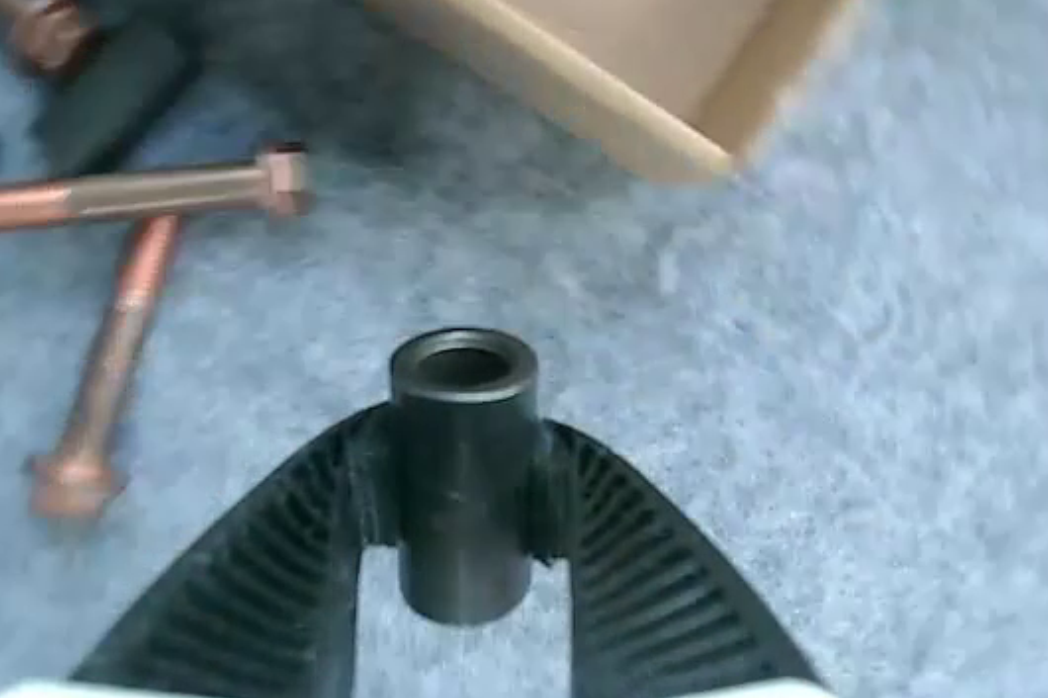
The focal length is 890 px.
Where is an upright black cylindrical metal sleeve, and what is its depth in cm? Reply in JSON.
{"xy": [463, 491], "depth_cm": 11.1}
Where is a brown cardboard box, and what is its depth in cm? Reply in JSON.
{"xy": [509, 46], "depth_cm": 14.9}
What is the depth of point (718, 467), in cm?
20.4
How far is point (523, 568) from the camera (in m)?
0.12
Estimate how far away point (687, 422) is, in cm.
20.4
